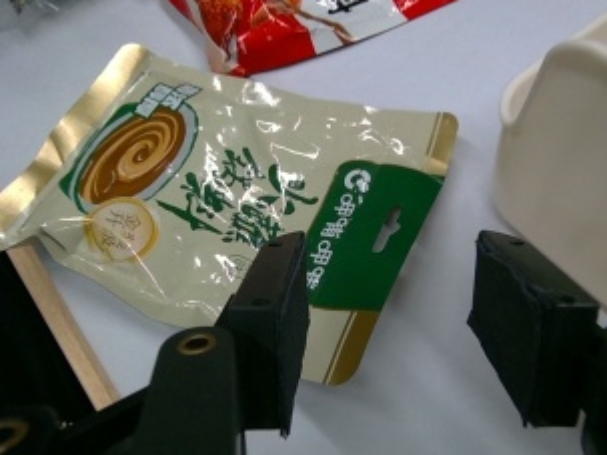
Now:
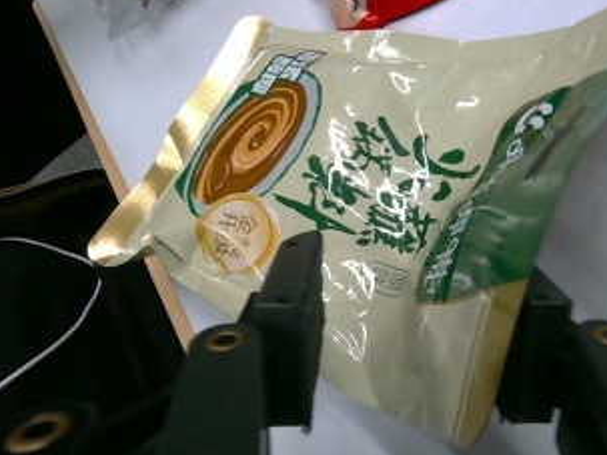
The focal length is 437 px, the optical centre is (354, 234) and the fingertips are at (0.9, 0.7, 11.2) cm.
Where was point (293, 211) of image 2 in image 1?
[172, 214]
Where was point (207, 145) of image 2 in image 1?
[92, 153]
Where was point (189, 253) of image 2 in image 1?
[74, 244]
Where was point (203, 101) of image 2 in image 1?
[85, 114]
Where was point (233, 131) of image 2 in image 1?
[118, 144]
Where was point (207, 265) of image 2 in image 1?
[92, 254]
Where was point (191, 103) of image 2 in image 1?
[72, 114]
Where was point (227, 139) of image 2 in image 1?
[112, 150]
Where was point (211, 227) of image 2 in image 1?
[98, 223]
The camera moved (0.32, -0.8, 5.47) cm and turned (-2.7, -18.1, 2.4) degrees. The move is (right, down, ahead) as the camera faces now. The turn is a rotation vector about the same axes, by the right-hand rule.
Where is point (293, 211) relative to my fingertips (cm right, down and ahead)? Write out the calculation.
In image 1: (172, 214)
Lens distortion: small
Without the rotation = (172, 214) rotated by (2.7, 18.1, -2.4) degrees = (318, 200)
Disparity in x = 318 - 293 = 25 px
Pixels from centre = 318 - 354 = -36 px
Depth = (focal length × move right - pixels from centre × move ahead) / disparity = (437 × 0.32 - (-36) × 5.47) / 25 = (139.84 - (-196.92)) / 25 = 336.76 / 25 = 13.5 cm
Right of the camera = (x - centre x) × depth / focal length = (293 - 354) × 13.5 / 437 = -1.9 cm
Down from the camera = (y - centre y) × depth / focal length = (211 - 234) × 13.5 / 437 = -0.7 cm
From the fingertips = (right, down, depth) - fingertips = (-1.9, -0.7, 13.5) - (0.9, 0.7, 11.2) = (-2.8, -1.4, 2.3) cm
Would the fingertips close on that exact spot? no
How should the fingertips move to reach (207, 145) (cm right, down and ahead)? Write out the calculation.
In image 1: (92, 153)
Lens distortion: small
Without the rotation = (92, 153) rotated by (2.7, 18.1, -2.4) degrees = (250, 150)
Disparity in x = 250 - 207 = 43 px
Pixels from centre = 250 - 354 = -104 px
Depth = (focal length × move right - pixels from centre × move ahead) / disparity = (437 × 0.32 - (-104) × 5.47) / 43 = (139.84 - (-568.88)) / 43 = 708.72 / 43 = 16.5 cm
Right of the camera = (x - centre x) × depth / focal length = (207 - 354) × 16.5 / 437 = -5.6 cm
Down from the camera = (y - centre y) × depth / focal length = (145 - 234) × 16.5 / 437 = -3.4 cm
From the fingertips = (right, down, depth) - fingertips = (-5.6, -3.4, 16.5) - (0.9, 0.7, 11.2) = (-6.5, -4.1, 5.3) cm
Would the fingertips close on that exact spot? no
